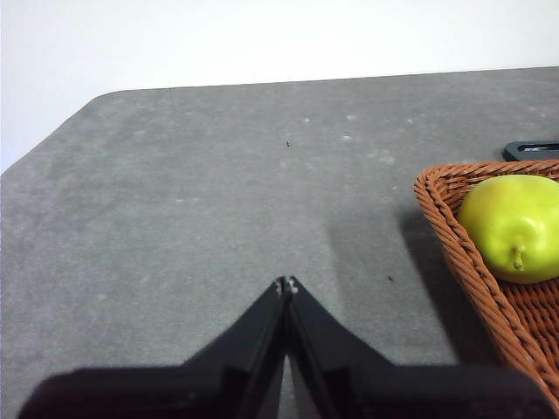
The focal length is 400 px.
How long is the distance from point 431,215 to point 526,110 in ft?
1.36

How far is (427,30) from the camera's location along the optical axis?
0.70 meters

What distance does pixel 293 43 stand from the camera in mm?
700

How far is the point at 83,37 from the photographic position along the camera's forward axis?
67.7 centimetres

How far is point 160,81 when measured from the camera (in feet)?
2.37

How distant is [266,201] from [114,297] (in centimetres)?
16.5

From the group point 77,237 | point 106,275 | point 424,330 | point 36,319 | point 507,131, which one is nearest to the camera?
point 424,330

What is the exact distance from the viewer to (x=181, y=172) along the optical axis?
45.7cm

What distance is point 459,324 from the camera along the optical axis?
0.856ft

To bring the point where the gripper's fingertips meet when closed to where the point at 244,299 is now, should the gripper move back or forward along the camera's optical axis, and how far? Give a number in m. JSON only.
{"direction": "forward", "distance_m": 0.155}

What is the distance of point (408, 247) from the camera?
0.33 meters

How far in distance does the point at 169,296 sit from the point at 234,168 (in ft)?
0.66

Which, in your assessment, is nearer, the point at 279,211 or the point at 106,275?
the point at 106,275

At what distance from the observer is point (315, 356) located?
0.269 feet

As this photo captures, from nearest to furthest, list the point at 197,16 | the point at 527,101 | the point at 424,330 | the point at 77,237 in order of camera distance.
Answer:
the point at 424,330
the point at 77,237
the point at 527,101
the point at 197,16

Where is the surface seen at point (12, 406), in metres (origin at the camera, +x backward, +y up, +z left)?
(-0.227, -0.113, 0.157)

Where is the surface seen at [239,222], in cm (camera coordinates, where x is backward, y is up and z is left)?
(-36.9, -1.1, 4.3)

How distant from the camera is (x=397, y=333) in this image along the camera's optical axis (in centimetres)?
25.7

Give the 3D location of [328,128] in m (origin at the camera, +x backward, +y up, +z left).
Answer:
(-0.544, 0.112, -0.059)

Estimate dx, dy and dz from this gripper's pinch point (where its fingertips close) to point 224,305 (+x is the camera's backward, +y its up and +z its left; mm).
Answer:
(-151, -42, 44)

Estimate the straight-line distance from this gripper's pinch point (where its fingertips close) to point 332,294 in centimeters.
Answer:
16.2

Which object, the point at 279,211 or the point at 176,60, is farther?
the point at 176,60

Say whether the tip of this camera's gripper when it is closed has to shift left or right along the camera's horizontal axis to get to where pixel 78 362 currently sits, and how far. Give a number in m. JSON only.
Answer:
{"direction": "left", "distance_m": 0.130}

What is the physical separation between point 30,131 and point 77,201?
0.46m

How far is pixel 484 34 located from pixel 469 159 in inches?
15.12

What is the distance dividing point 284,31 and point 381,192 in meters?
0.42
